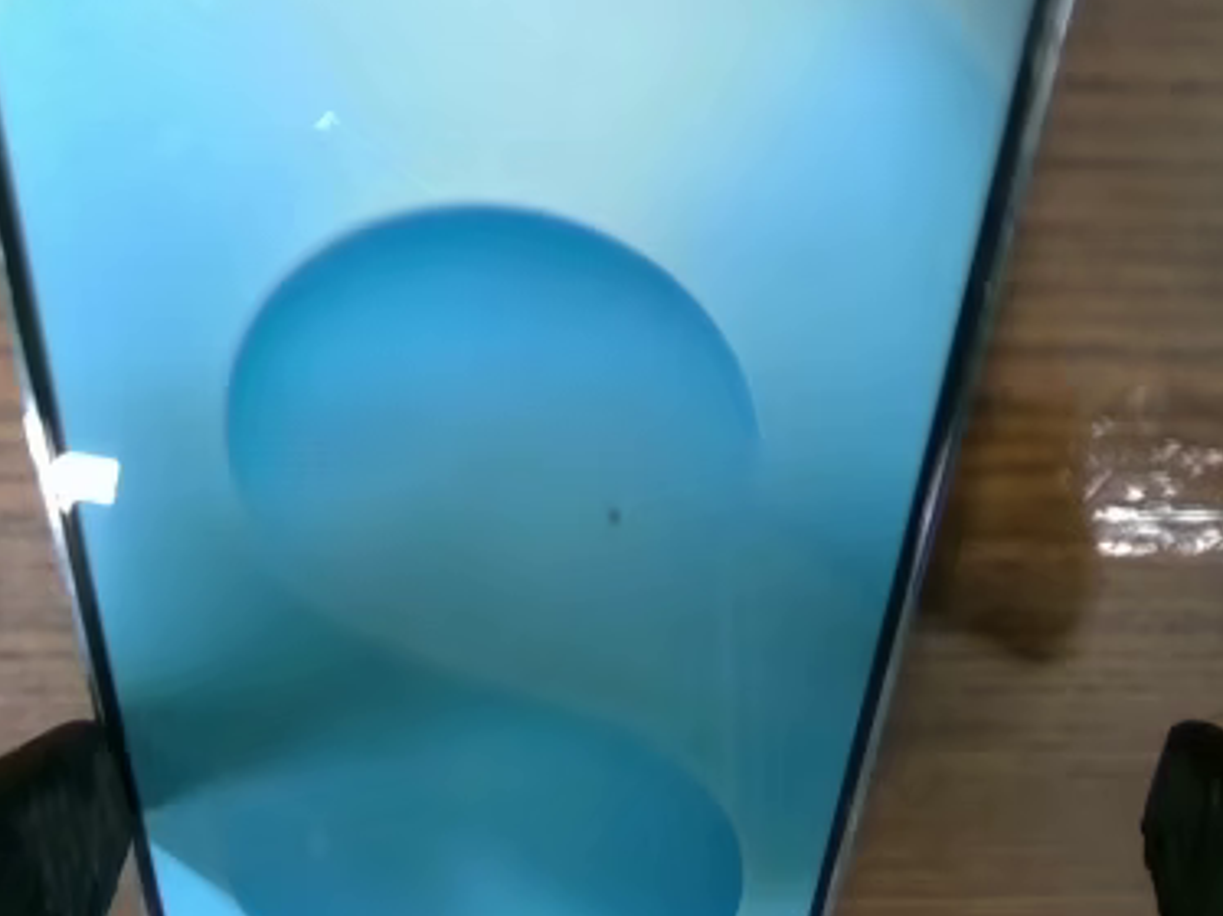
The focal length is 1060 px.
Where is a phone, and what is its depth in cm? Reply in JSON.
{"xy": [505, 116], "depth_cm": 7.4}
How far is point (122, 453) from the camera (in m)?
0.086
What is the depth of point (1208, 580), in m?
0.102
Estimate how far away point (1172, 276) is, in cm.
8.7
